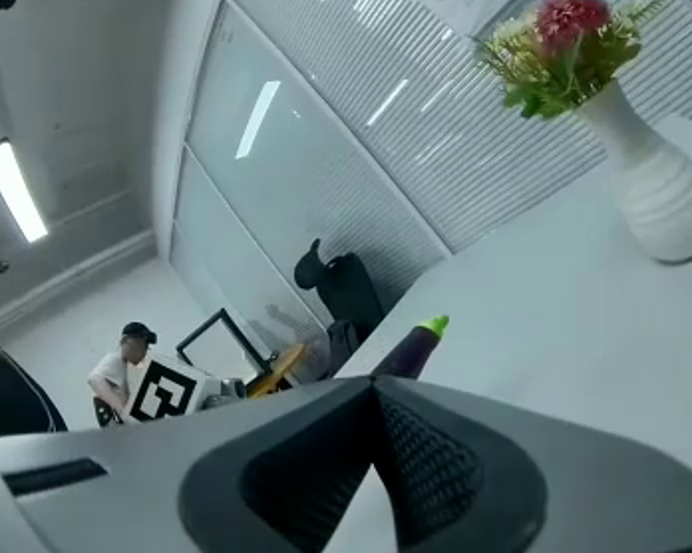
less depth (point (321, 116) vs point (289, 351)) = point (321, 116)
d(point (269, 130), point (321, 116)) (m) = 0.373
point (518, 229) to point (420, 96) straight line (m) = 0.543
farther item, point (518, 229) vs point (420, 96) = point (420, 96)
